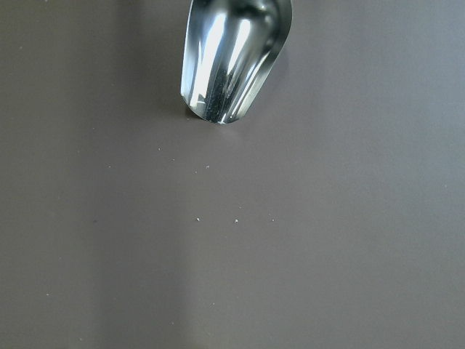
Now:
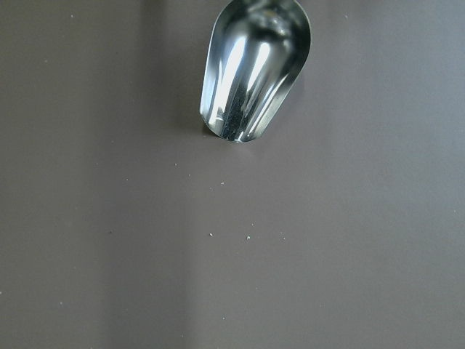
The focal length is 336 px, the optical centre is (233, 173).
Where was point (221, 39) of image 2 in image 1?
[200, 17]
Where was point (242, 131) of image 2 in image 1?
[225, 113]
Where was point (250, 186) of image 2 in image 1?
[236, 169]
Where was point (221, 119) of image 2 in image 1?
[203, 102]
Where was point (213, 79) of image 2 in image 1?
[193, 60]
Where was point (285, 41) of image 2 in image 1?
[267, 17]
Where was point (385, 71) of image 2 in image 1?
[371, 46]
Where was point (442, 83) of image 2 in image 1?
[430, 56]
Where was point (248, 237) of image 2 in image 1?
[236, 220]
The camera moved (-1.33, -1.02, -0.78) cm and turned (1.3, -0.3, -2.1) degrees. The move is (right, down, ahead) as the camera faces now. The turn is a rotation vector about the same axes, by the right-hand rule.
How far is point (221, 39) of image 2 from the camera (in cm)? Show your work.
Match in image 1: (200, 17)
Lens distortion: small
With the camera's turn undone = (200, 17) rotated by (-1.3, 0.3, 2.1) degrees = (208, 25)
Parallax in y = 25 - 39 = -14 px
Pixels from centre = 25 - 173 = -148 px
Depth = (focal length · move down - pixels from centre · move ahead) / parallax = (336 · (-1.02) - (-148) · (-0.78)) / (-14) = (-342.72 - 115.44) / (-14) = -458.16 / (-14) = 32.7 cm
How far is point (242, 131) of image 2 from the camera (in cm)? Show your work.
Match in image 1: (225, 113)
Lens distortion: small
With the camera's turn undone = (225, 113) rotated by (-1.3, 0.3, 2.1) degrees = (229, 121)
Parallax in x = 229 - 242 = -13 px
Pixels from centre = 229 - 233 = -4 px
Depth = (focal length · move right - pixels from centre · move ahead) / parallax = (336 · (-1.33) - (-4) · (-0.78)) / (-13) = (-446.88 - 3.12) / (-13) = -450 / (-13) = 34.6 cm
